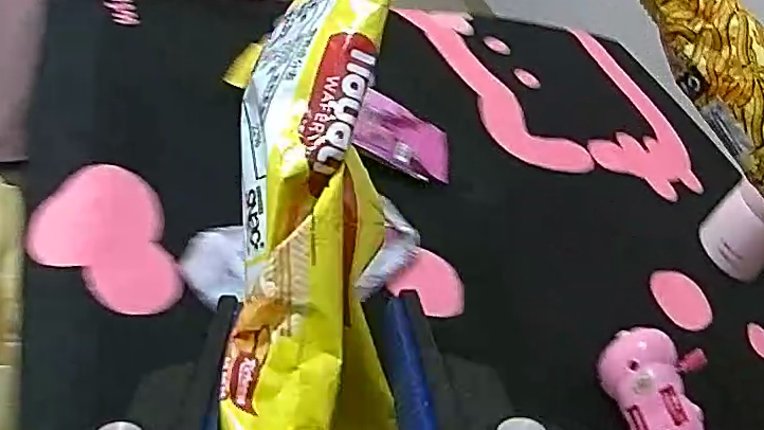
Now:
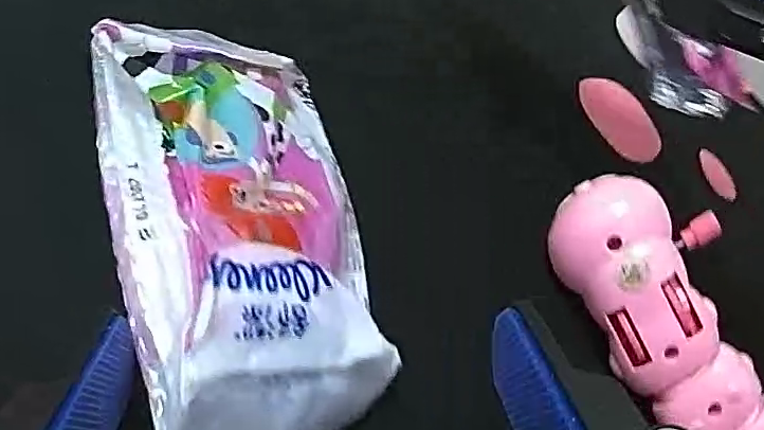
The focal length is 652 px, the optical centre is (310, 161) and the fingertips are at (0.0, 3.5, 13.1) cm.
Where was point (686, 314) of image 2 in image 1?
[676, 410]
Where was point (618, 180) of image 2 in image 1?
[647, 330]
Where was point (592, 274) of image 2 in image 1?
[619, 385]
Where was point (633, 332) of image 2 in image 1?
[641, 421]
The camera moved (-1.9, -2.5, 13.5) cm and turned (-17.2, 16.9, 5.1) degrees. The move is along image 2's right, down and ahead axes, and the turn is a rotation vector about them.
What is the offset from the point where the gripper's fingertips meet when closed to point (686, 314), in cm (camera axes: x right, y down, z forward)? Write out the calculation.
Match in image 1: (676, 410)
Lens distortion: too large to triangulate
Estimated depth ≈ 15.5 cm
Right of the camera ≈ 10.4 cm
Down from the camera ≈ 4.2 cm
Offset = (right, down, depth) - fingertips = (10.4, 4.2, 15.5) - (0.0, 3.5, 13.1) = (10.4, 0.7, 2.4) cm
Between the fingers? no
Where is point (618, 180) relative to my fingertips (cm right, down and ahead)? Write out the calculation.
Match in image 1: (647, 330)
Lens distortion: too large to triangulate
Estimated depth ≈ 17.5 cm
Right of the camera ≈ 9.0 cm
Down from the camera ≈ 0.6 cm
Offset = (right, down, depth) - fingertips = (9.0, 0.6, 17.5) - (0.0, 3.5, 13.1) = (9.0, -2.9, 4.4) cm
Between the fingers? no
